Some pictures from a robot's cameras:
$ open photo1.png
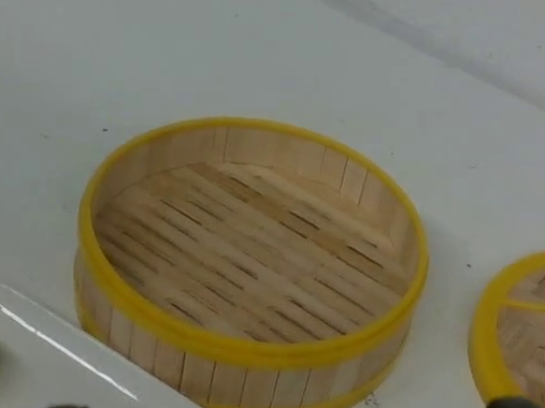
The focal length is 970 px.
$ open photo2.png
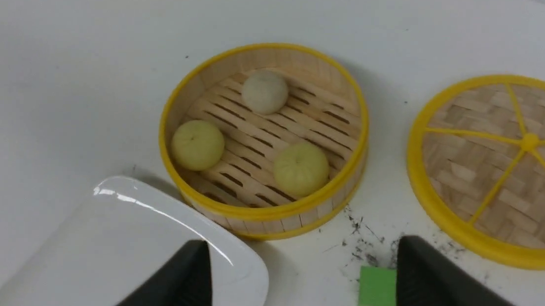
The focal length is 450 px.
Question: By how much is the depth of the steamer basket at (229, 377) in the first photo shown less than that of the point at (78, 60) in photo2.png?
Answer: 4.3 inches

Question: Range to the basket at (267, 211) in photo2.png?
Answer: 16.1 inches

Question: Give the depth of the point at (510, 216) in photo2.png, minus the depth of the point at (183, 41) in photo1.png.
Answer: -18.9 inches

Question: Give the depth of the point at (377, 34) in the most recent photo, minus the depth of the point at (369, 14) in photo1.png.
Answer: -14.8 inches

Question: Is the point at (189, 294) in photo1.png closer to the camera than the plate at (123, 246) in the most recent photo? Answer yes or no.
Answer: no

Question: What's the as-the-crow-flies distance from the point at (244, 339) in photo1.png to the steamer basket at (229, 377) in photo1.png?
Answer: 1.1 inches

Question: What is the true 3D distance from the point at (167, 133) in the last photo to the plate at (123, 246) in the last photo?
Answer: 5.0 inches

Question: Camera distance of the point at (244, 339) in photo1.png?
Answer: 20.9 inches

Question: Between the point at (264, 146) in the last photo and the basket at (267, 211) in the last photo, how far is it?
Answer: 4.1 inches

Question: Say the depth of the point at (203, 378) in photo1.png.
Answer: 21.6 inches

